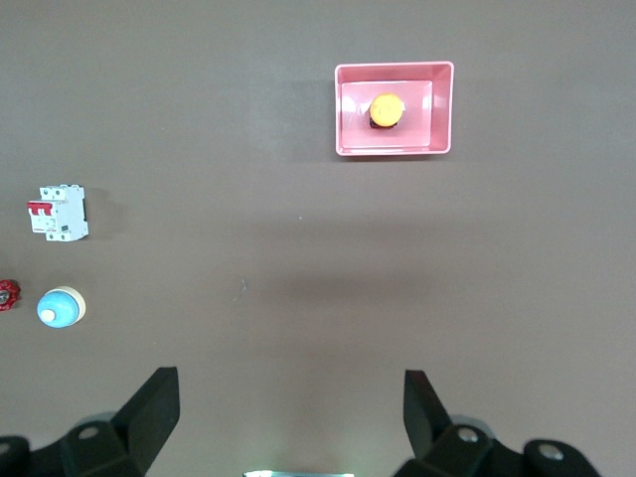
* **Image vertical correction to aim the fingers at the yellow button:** Up.
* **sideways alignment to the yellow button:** Right by 9.4 cm.
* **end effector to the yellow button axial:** 31.5 cm.
